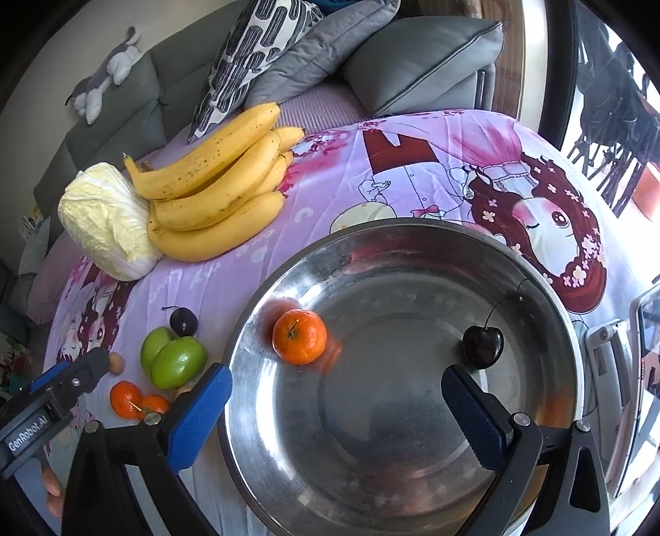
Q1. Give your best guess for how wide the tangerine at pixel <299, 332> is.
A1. Around 3.6 centimeters across.

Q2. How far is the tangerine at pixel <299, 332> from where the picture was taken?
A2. Maybe 15.9 centimeters.

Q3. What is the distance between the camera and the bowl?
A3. Depth: 14.2 centimeters.

